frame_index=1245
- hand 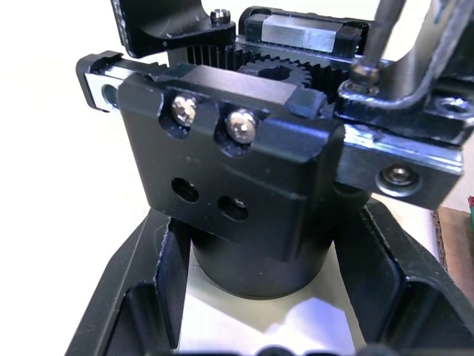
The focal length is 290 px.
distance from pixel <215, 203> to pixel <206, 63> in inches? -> 1.5
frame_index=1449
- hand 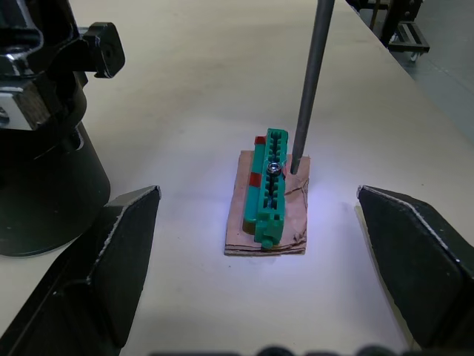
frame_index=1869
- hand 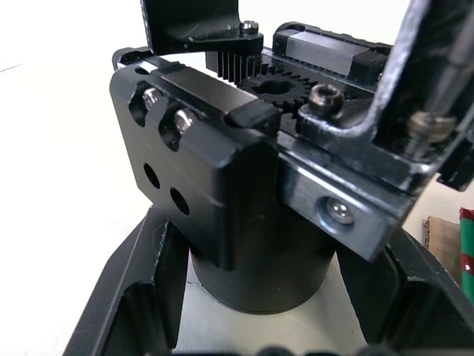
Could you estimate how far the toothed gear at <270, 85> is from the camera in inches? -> 2.7
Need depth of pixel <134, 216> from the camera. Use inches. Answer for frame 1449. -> 3.1
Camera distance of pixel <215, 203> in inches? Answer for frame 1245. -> 2.4
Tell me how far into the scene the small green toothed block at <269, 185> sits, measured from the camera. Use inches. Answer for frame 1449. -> 4.0
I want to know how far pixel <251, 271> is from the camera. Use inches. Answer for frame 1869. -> 2.9
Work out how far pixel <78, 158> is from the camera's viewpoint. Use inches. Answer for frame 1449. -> 3.5
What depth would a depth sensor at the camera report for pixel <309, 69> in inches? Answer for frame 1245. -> 2.7
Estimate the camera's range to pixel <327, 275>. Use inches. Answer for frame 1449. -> 3.5
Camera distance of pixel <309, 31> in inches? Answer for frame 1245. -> 2.8
